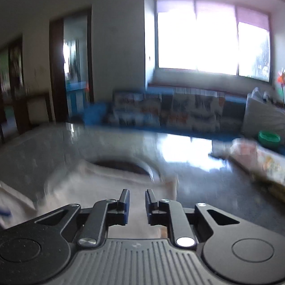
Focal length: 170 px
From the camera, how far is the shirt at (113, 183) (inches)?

Roughly 16.0 inches from the viewpoint.

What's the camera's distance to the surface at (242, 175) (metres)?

Depth: 0.421 metres.

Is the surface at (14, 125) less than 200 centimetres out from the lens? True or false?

False.

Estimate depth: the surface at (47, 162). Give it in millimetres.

Somewhere near 504 millimetres.

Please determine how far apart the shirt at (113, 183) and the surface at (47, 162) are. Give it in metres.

Best guess: 0.276 metres.

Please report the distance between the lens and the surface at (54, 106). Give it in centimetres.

255.4 centimetres or so.

